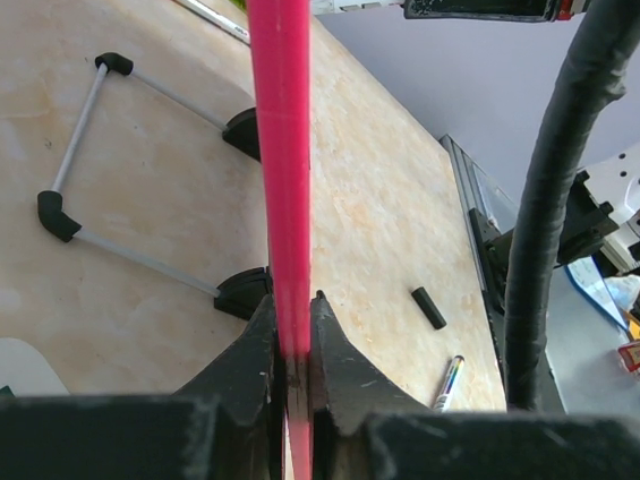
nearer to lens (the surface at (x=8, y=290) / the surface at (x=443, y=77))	the surface at (x=8, y=290)
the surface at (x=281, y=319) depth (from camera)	95 mm
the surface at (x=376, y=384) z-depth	91 mm
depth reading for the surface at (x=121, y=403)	34 mm
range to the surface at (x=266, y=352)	105 mm
